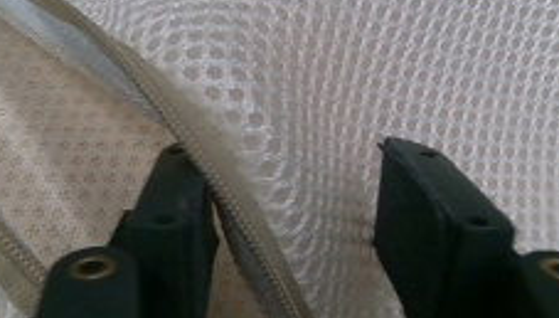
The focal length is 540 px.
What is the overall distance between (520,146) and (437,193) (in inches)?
2.52

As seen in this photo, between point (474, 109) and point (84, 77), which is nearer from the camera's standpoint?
point (84, 77)

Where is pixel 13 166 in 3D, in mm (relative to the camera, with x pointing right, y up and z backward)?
(-48, -1, -95)

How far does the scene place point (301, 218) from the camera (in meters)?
0.091

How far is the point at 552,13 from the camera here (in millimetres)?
135

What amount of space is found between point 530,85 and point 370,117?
5.4 cm

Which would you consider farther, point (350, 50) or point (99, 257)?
point (350, 50)

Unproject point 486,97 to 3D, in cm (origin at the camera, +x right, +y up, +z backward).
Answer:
(4.9, 1.5, -13.1)

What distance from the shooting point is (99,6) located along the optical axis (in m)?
0.111

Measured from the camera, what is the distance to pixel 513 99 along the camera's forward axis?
13.2 centimetres

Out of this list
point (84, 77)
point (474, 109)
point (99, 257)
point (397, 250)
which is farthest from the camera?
point (474, 109)

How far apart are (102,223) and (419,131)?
0.215 ft

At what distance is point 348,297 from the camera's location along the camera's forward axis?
0.305 ft

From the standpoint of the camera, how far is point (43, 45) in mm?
111

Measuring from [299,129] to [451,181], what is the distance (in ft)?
0.088

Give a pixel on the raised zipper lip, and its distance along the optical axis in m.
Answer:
(220, 176), 0.087 m

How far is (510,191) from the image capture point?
0.115 metres

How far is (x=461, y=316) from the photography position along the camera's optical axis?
0.074 meters
